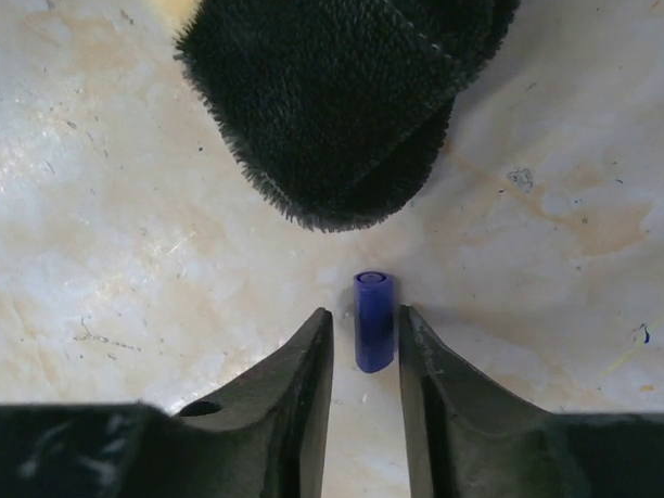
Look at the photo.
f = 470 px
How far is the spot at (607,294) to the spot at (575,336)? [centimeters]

About 1.6 cm apart.

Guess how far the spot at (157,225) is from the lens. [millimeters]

Somewhere near 168 mm.

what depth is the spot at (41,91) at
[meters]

That's 0.164 m.

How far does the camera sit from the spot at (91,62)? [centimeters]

Its depth is about 15.4 cm.

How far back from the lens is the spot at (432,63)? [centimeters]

Its depth is about 8.3 cm.

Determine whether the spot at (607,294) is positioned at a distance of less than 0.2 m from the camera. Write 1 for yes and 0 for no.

1

